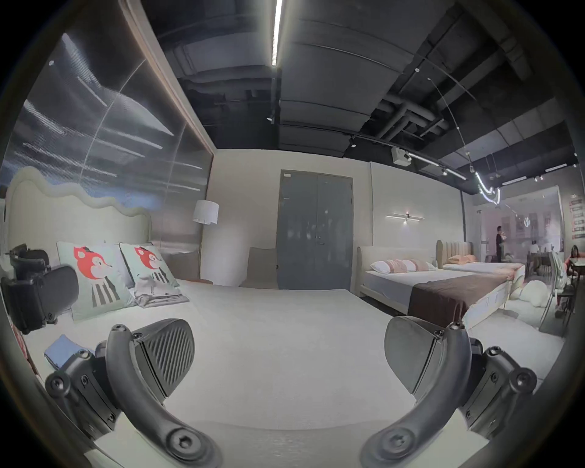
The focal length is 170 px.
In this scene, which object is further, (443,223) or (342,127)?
(443,223)

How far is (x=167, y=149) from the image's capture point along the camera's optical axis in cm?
157.4

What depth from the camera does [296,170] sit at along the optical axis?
124.58 inches

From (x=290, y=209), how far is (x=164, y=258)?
2175 mm

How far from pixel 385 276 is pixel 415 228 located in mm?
1874

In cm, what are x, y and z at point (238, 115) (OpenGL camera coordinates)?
(-120.1, 265.6, -313.6)

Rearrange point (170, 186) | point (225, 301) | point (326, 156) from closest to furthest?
point (225, 301), point (170, 186), point (326, 156)

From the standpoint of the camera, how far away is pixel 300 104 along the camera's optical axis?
1.923m

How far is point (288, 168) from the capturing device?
3.152m

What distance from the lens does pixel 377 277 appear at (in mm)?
2431

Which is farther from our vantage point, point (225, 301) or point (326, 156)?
point (326, 156)

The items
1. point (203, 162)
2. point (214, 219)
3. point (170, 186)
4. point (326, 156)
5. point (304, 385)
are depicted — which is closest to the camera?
point (304, 385)

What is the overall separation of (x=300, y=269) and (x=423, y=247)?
290.6 cm

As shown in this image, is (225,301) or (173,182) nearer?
(225,301)

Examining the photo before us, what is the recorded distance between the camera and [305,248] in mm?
3074

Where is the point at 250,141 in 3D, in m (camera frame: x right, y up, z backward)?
(-0.854, 1.911, -3.138)

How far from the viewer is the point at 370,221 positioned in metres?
3.222

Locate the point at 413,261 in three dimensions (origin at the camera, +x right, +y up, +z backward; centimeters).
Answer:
(228.2, -50.5, -272.4)

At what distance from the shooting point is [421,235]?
10.806 feet

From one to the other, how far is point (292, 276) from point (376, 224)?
1.936 metres

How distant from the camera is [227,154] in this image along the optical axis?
3074 mm

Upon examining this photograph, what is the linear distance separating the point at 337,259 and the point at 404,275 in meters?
1.265

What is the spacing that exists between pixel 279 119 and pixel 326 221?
6.385 feet
